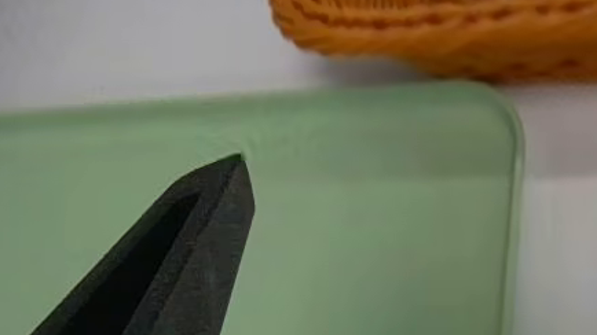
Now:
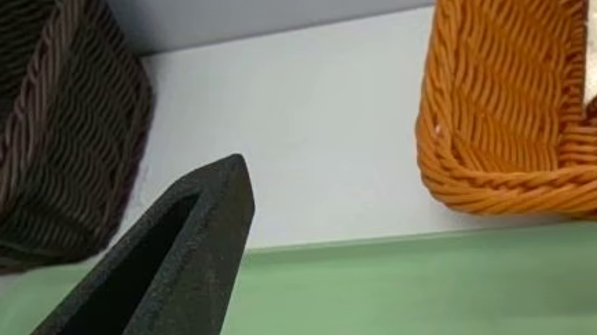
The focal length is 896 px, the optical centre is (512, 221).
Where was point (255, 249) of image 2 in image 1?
[104, 105]
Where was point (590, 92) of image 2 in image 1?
out of view
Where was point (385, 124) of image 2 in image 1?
out of view
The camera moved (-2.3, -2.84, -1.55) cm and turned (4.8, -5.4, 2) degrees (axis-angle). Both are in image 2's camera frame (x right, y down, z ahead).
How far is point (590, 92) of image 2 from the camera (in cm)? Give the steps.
Same point in image 1: out of view, so can't triangulate
Depth by eye ≈ 40.0 cm
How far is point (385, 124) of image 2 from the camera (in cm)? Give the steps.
Same point in image 1: out of view, so can't triangulate
Depth by eye ≈ 49.8 cm
